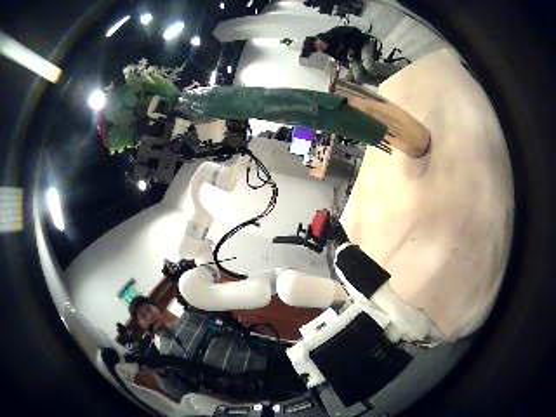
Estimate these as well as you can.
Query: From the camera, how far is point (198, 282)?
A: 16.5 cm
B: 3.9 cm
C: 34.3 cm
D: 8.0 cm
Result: C: 34.3 cm
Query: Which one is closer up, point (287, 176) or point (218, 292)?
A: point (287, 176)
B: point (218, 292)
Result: B: point (218, 292)
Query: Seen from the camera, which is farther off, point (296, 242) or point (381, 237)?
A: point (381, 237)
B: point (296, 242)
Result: B: point (296, 242)
